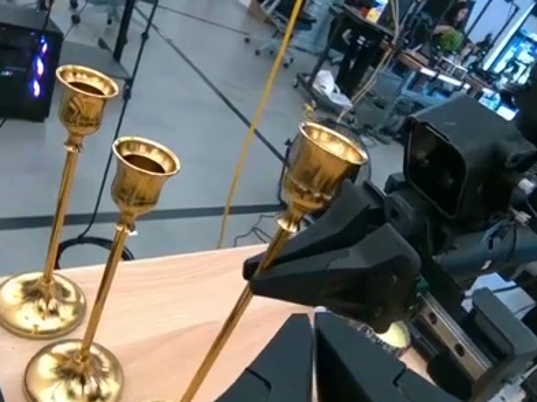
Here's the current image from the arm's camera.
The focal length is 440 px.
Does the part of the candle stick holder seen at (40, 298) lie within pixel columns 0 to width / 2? Yes
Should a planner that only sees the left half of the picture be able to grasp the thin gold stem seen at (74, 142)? Yes
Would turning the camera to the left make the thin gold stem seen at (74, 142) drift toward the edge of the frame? No
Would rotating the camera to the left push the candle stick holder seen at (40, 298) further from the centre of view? No
